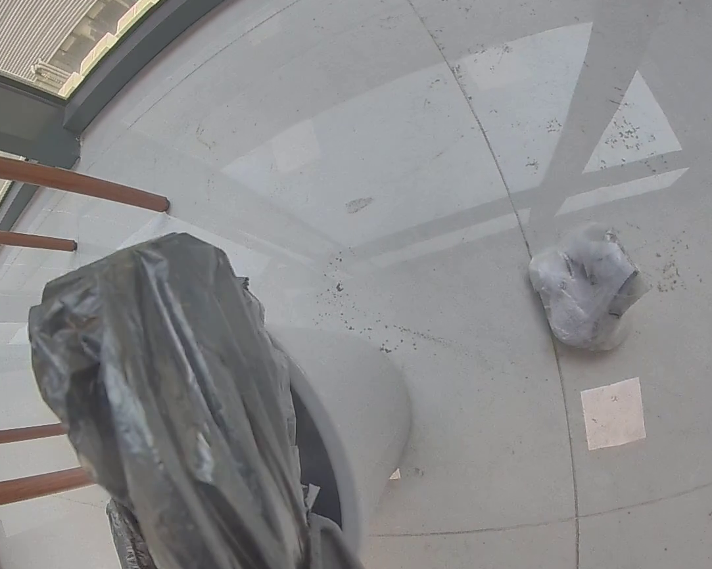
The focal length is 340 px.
Can you measure pixel x=10, y=268 to pixel x=503, y=299 (m)?
Answer:
1.41
How far is pixel x=282, y=34 from me, looking through this camera (m)?
Answer:
0.49
Which is closer to the camera if you compare pixel x=244, y=267 and pixel x=10, y=268?
Answer:
pixel x=244, y=267
Is pixel x=503, y=299 less than 0.5 m away from where the picture was taken? Answer yes or no.
Answer:
Yes
Find the depth of pixel x=45, y=225. (in m)
Answer:
0.73
